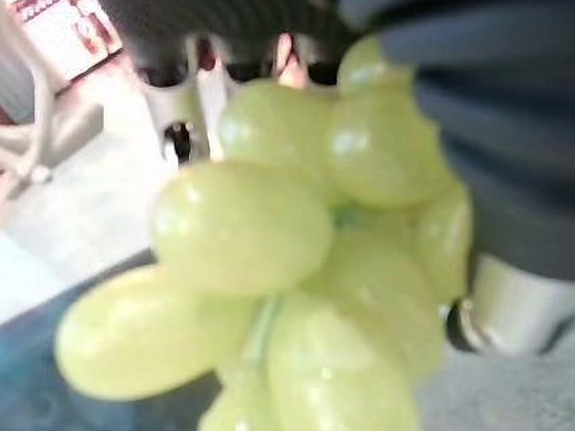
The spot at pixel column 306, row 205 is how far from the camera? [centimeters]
Approximately 7.5 cm.
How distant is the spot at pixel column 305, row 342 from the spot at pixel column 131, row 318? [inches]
approx 1.3 in
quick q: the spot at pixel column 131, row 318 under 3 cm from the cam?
No
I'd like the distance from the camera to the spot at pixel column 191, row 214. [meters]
The depth is 0.066 m.
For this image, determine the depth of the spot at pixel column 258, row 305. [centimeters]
Estimated at 7.9 cm.
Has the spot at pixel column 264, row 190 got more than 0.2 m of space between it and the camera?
No
